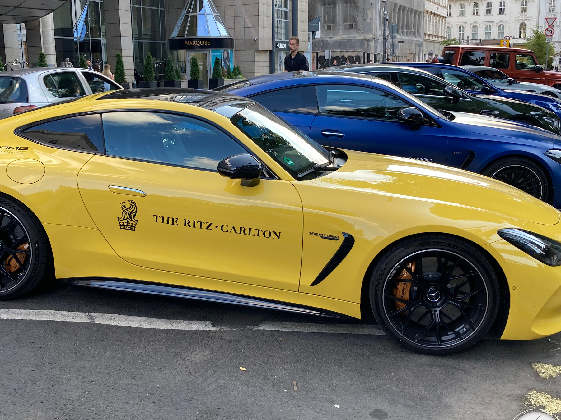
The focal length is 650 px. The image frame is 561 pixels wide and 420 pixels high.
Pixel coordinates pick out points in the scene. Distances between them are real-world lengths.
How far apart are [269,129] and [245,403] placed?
1946mm

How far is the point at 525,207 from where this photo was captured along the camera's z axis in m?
4.09

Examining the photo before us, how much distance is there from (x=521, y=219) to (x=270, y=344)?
5.47ft

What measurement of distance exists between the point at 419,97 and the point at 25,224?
652 centimetres

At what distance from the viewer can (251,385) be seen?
3.50m

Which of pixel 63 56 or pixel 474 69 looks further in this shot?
pixel 63 56

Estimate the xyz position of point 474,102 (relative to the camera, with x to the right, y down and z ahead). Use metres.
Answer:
(2.80, -1.56, 9.42)

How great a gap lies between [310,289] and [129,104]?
178 cm

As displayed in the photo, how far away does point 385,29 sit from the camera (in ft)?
188

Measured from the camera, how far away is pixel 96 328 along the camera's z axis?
13.6 feet

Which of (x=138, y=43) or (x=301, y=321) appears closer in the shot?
(x=301, y=321)

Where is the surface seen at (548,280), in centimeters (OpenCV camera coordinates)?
(149, 39, 369)

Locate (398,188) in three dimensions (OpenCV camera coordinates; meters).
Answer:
(0.72, -0.13, 4.02)

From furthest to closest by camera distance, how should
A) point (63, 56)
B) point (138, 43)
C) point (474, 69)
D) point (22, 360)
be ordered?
point (138, 43) > point (63, 56) > point (474, 69) > point (22, 360)

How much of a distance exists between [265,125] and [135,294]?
61.2 inches

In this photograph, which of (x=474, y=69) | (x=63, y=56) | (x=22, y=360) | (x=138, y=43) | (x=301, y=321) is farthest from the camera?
(x=138, y=43)

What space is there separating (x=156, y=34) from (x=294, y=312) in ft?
113

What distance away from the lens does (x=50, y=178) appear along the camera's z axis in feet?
14.0

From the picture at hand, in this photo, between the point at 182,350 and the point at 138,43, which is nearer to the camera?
the point at 182,350

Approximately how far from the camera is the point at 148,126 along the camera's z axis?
14.1ft

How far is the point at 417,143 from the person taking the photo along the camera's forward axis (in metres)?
7.01

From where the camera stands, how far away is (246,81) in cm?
761

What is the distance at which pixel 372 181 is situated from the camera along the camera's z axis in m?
4.13
